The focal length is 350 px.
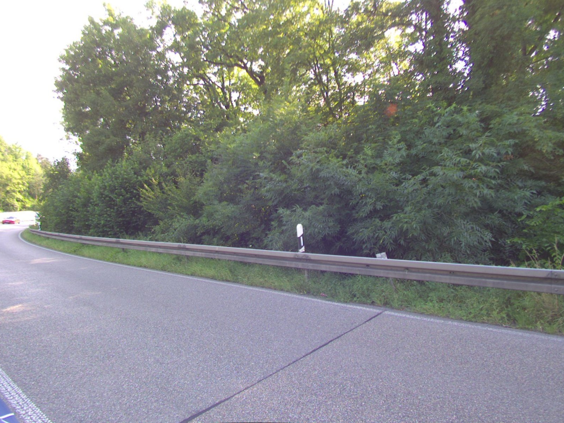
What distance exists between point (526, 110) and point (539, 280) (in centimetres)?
483

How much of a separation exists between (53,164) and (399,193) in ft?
105

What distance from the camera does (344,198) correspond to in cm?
806

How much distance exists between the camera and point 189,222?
12407mm

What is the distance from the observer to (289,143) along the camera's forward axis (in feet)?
35.3

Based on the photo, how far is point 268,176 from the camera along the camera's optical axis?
8705mm

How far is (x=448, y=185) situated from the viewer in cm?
682

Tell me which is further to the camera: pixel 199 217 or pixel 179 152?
pixel 179 152

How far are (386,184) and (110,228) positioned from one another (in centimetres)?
1444

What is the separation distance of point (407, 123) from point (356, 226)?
3.35 m

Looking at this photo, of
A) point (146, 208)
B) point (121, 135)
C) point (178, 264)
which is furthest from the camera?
point (121, 135)

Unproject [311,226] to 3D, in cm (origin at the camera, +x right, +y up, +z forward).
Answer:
(64, -32, 773)

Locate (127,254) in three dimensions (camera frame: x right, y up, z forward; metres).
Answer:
(-5.41, -1.46, 11.91)

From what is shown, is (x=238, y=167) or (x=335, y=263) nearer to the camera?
(x=335, y=263)

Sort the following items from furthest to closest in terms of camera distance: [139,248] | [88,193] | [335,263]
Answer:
[88,193]
[139,248]
[335,263]

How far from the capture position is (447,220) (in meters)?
7.40

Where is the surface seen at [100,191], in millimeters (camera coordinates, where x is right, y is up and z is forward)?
(-8942, 961, 16746)

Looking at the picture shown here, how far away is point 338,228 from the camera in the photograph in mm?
7642

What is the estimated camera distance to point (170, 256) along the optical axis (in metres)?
10.3

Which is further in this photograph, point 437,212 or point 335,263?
point 437,212

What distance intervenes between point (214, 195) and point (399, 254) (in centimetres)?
639

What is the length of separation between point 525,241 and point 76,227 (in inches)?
855

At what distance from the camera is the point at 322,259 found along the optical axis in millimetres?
6749
